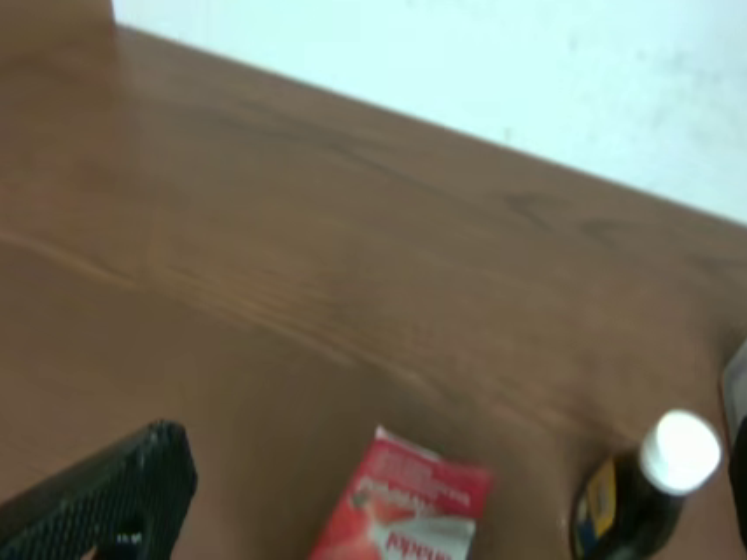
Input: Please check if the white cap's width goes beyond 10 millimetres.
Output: Yes.
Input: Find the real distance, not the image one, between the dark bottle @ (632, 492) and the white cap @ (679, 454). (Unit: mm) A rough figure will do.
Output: 35
